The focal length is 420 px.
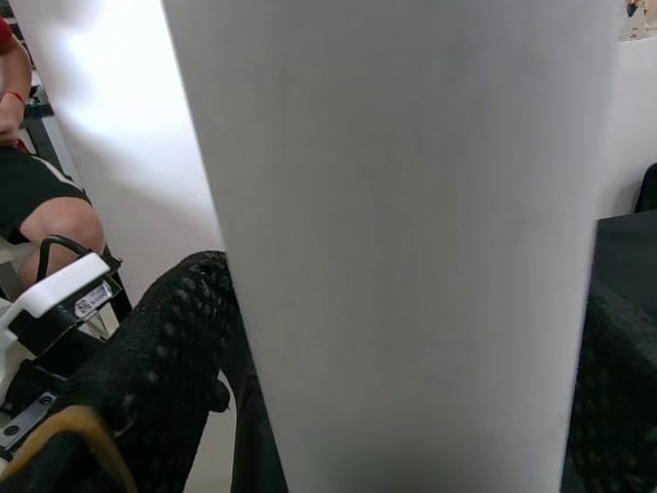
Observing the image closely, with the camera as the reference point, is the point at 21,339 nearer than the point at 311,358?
No

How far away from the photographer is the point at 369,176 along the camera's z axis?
0.045m

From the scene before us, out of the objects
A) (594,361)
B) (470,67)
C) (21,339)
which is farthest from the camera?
(21,339)

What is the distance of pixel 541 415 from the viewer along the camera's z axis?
0.061 metres

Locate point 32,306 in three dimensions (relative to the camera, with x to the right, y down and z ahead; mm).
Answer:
(-143, 32, 197)

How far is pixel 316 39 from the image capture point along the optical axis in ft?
0.135

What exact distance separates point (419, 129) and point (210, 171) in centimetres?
2.9

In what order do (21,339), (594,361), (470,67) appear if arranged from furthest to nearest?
(21,339) → (594,361) → (470,67)

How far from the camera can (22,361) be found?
205 mm

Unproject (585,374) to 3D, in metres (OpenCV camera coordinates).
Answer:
(0.040, 0.021, 0.065)

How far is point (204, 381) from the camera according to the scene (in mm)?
72

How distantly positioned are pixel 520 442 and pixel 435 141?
4.6cm

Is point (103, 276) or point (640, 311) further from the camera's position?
point (103, 276)

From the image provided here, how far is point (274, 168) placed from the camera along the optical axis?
0.048m

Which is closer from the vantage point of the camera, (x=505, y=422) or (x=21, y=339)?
(x=505, y=422)

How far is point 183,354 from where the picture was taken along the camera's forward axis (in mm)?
65

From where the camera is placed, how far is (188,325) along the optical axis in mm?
68

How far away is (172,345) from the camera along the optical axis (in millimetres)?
63

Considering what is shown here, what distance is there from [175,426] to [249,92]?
0.165ft

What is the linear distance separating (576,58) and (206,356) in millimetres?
69

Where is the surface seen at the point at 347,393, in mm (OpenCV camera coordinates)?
(2, 21, 56)

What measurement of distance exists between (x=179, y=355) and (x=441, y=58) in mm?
55

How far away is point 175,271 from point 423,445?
1.94 inches
